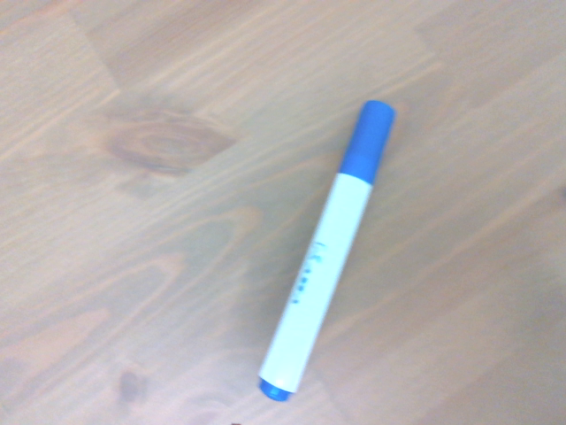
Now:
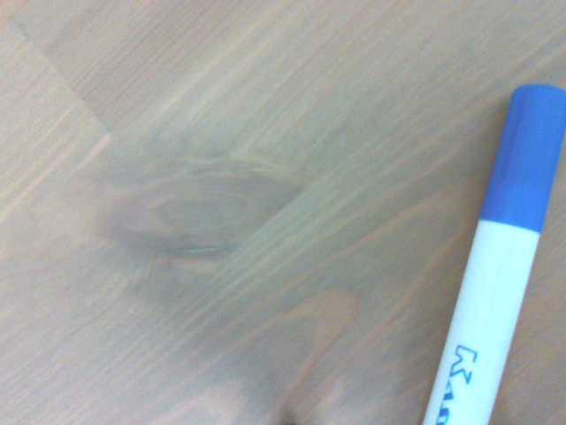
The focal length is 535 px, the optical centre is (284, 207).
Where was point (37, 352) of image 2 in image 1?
[53, 217]
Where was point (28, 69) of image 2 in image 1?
[75, 41]
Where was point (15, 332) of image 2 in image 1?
[41, 203]
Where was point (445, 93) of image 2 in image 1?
[327, 99]
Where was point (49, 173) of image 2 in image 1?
[78, 107]
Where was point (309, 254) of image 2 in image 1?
[234, 181]
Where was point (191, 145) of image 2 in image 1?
[171, 104]
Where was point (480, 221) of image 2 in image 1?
[338, 173]
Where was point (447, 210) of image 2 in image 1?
[319, 167]
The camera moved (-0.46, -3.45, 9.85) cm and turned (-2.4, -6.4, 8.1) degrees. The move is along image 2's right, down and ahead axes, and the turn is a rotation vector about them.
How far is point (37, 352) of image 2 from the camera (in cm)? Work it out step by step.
Same point in image 1: (53, 217)
Lens distortion: small
With the camera's turn undone = (53, 217) rotated by (2.4, 6.4, -8.1) degrees = (123, 222)
Disparity in y = 222 − 352 = -130 px
Pixels from centre = 222 − 207 = 15 px
Depth = (focal length × move down − pixels from centre × move ahead) / disparity = (535 × (-3.45) − 15 × 9.85) / (-130) = (-1845.75 − 147.75) / (-130) = -1993.5 / (-130) = 15.3 cm
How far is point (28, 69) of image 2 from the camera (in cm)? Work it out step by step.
Same point in image 1: (75, 41)
Lens distortion: small
With the camera's turn undone = (75, 41) rotated by (2.4, 6.4, -8.1) degrees = (117, 49)
Disparity in x = 117 − 28 = 89 px
Pixels from centre = 117 − 284 = -167 px
Depth = (focal length × move right − pixels from centre × move ahead) / disparity = (535 × (-0.46) − (-167) × 9.85) / 89 = (-246.1 − (-1644.95)) / 89 = 1398.85 / 89 = 15.7 cm
